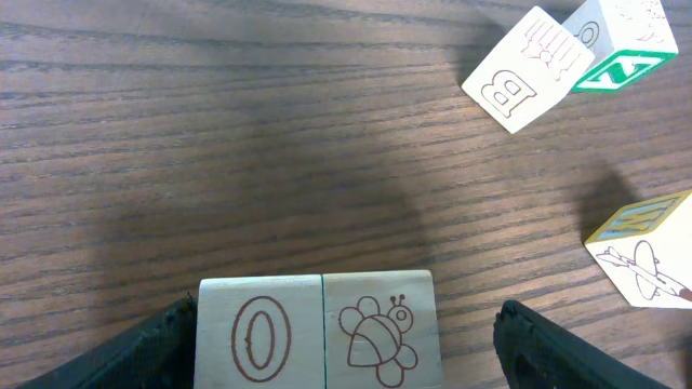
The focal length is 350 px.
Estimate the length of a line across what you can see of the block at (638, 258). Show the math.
True size: about 4.0 cm
Endpoints: (638, 203), (638, 306)
Size in pixels = 306 - 203 = 103 px
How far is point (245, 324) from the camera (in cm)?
8.3
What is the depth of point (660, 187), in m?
0.16
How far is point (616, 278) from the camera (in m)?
0.14
